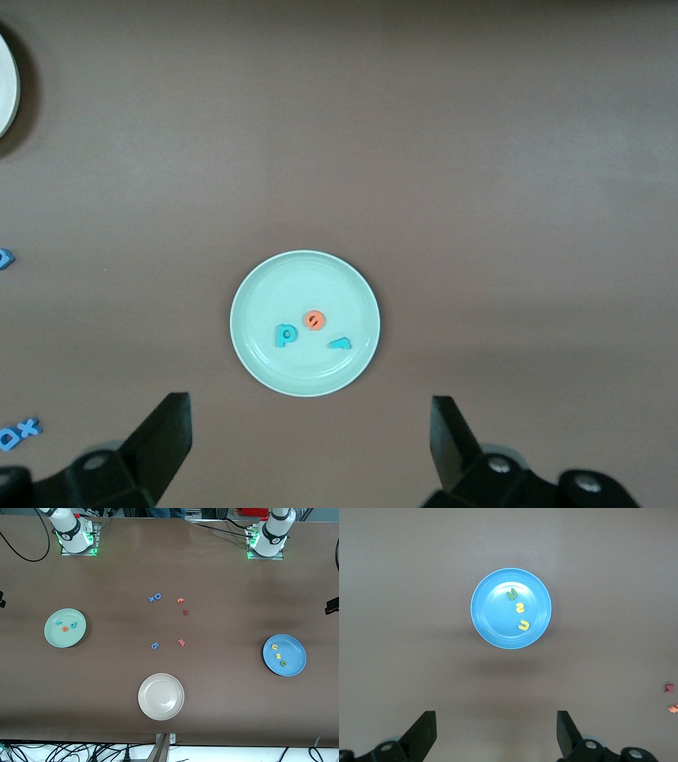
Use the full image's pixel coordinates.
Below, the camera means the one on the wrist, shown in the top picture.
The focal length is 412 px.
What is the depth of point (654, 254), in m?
0.549
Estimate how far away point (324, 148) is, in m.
0.545
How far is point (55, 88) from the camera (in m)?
0.544
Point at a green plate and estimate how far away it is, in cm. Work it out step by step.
Position in the image: (306, 280)
Endpoints: (251, 270), (357, 376)
Span in the image = sqrt((357 - 251)**2 + (376 - 270)**2) = 150 px
Actual span ~ 19.9 cm
Distance from the camera = focal length * actual span / span in the image = 412 * 19.9 / 150 = 54.7 cm
